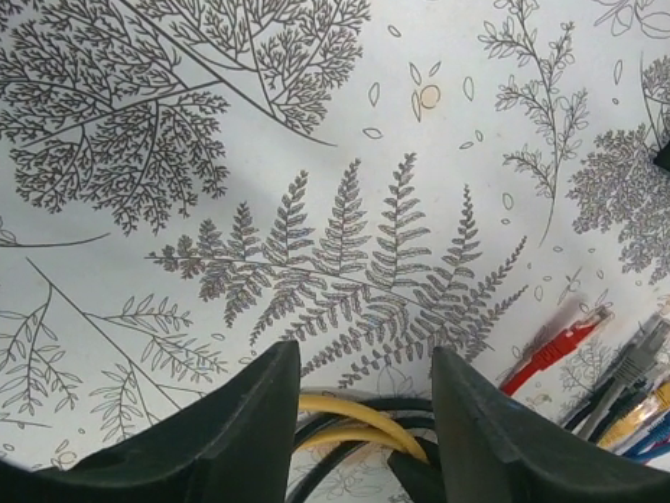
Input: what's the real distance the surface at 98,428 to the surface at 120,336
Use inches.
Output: The straight-line distance between the surface at 98,428 and the surface at 120,336 is 1.7 inches.
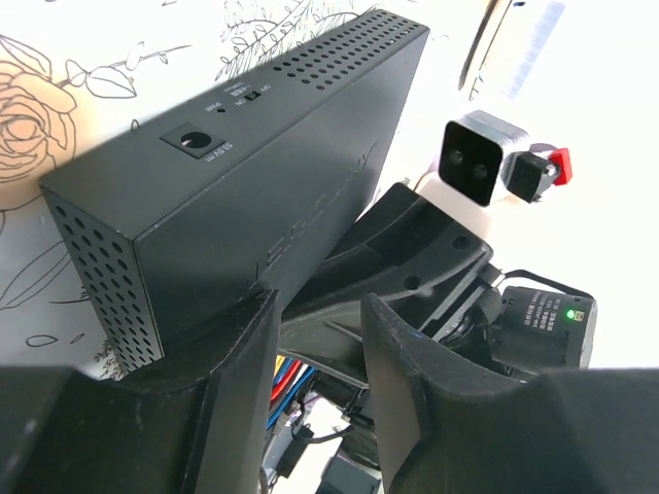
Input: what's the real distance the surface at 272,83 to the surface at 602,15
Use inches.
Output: The straight-line distance between the surface at 272,83 and the surface at 602,15 is 26.6 inches.
